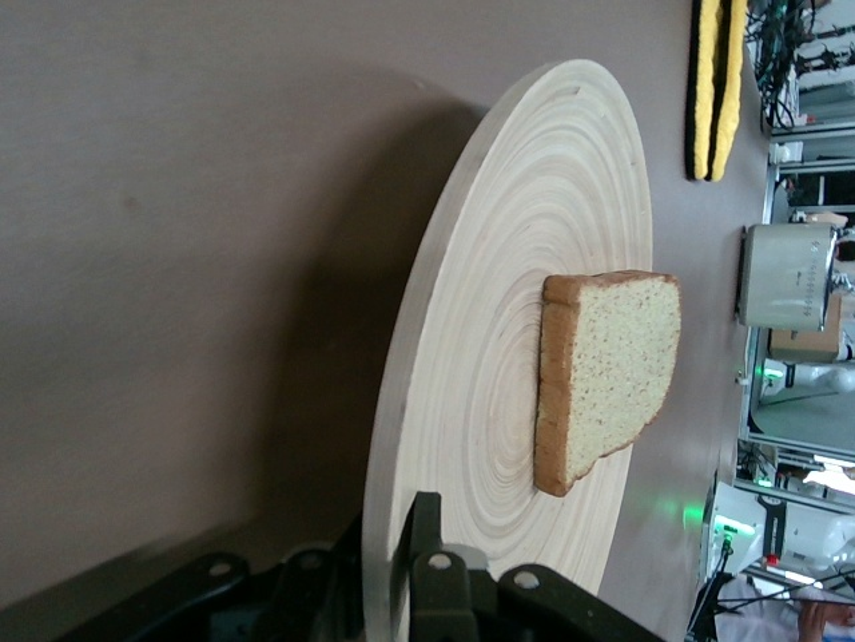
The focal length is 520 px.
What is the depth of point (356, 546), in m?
0.128
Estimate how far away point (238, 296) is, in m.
0.137
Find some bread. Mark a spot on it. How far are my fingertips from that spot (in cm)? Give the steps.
Where the fingertips would meet: at (399, 522), depth ≈ 16.4 cm
Bread: at (609, 327), depth ≈ 26.5 cm
Forward = object depth - fingertip depth = 26.5 - 16.4 = 10.1 cm
Right of the fingertips ≈ 10.2 cm
Down from the fingertips ≈ -6.2 cm
Straight-line distance = sqrt(forward^2 + right^2 + down^2) = sqrt(10.1^2 + 10.2^2 + (-6.2)^2) = 15.6 cm
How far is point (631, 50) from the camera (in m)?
0.396
